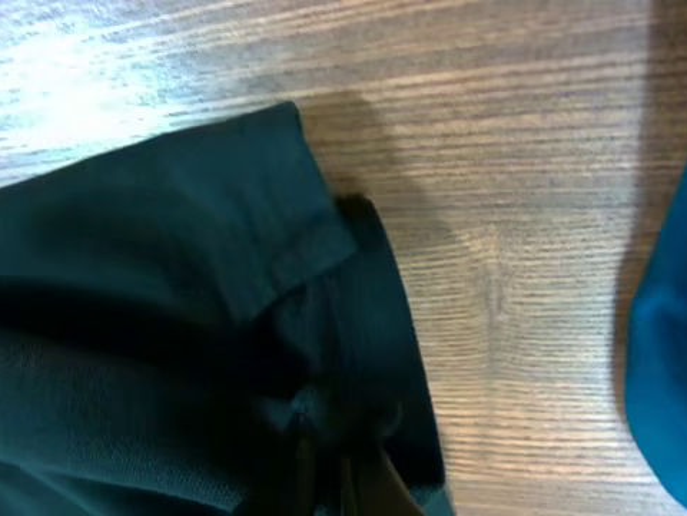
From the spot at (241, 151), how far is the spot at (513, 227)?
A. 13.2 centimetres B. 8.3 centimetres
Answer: B
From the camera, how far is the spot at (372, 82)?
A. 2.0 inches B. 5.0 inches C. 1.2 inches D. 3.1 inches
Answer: B
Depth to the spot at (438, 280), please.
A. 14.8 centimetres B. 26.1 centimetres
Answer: A
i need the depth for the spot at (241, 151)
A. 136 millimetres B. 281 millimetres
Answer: A
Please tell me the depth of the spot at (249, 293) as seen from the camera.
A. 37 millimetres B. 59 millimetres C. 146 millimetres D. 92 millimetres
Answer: C
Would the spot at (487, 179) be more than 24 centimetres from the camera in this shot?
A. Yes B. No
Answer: B
